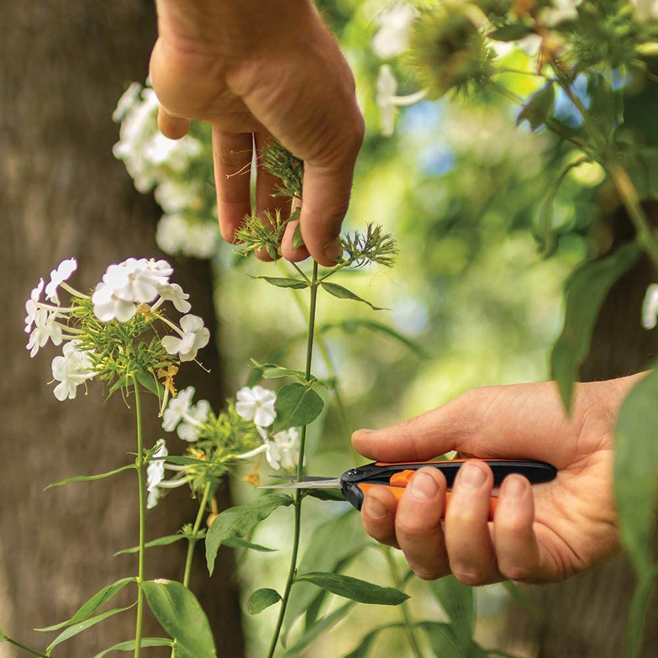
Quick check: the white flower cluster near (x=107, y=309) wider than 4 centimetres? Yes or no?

yes

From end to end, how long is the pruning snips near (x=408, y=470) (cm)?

16.1 centimetres

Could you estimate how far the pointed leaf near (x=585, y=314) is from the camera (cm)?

43.5 centimetres

